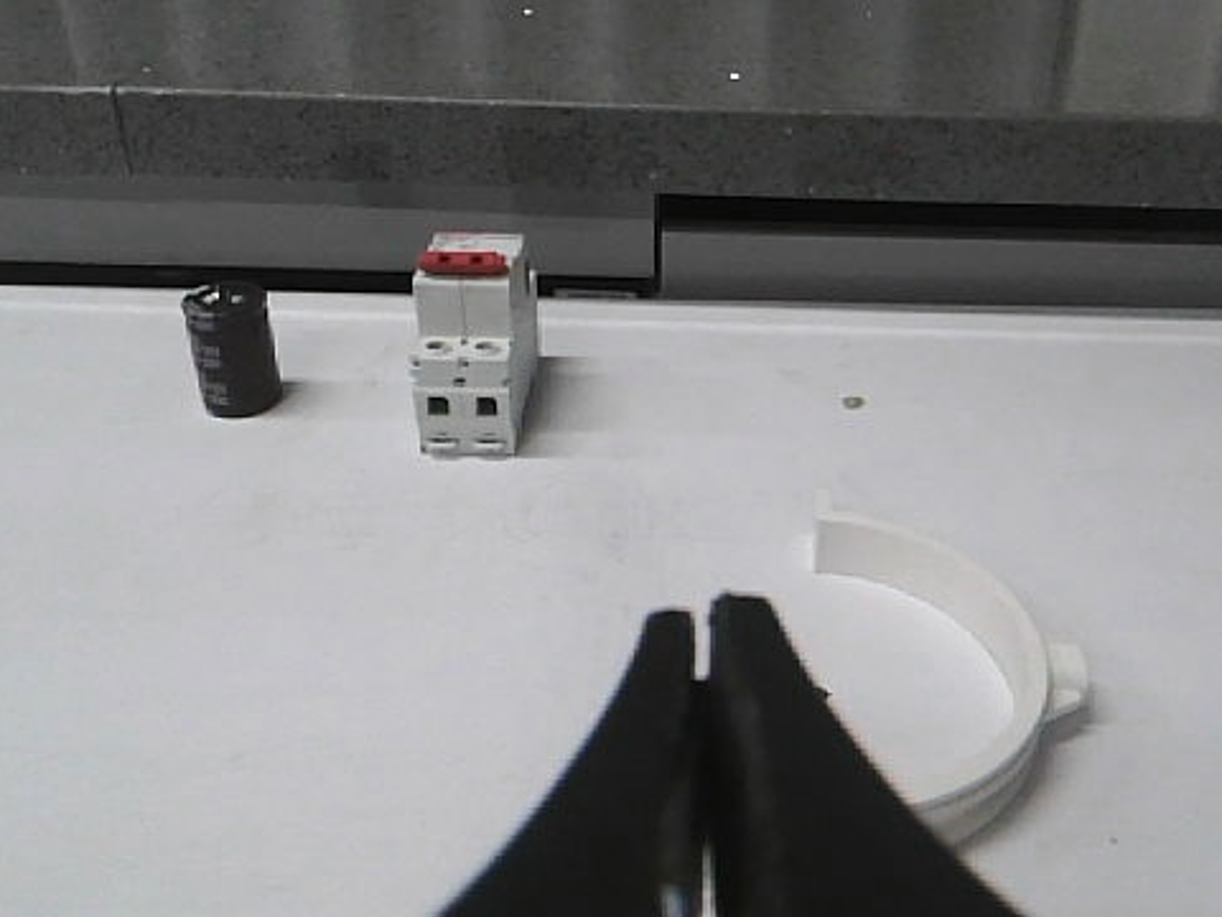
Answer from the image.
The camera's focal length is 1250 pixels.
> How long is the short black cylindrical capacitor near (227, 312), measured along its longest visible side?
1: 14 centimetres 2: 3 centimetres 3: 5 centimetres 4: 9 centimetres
3
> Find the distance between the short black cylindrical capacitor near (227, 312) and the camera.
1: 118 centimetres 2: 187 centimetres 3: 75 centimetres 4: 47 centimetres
4
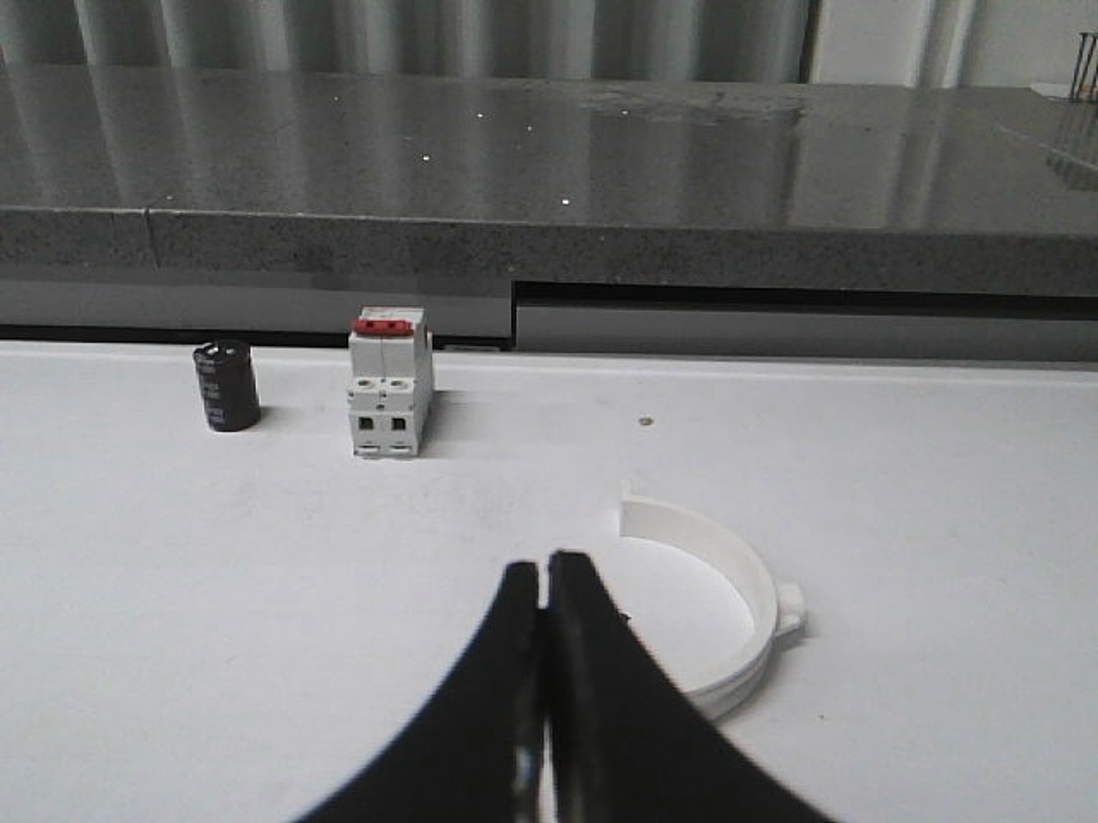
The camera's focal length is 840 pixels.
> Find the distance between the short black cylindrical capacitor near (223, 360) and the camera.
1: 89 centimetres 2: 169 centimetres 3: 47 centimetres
3
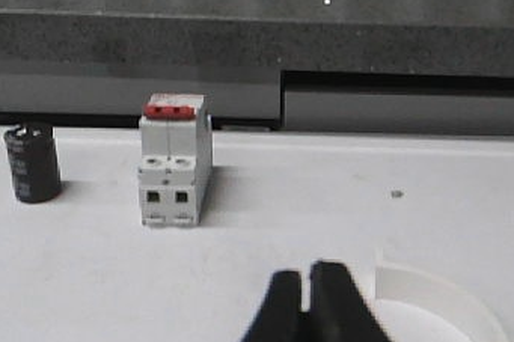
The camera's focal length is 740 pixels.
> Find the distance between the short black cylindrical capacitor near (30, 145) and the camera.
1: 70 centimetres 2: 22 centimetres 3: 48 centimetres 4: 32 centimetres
3
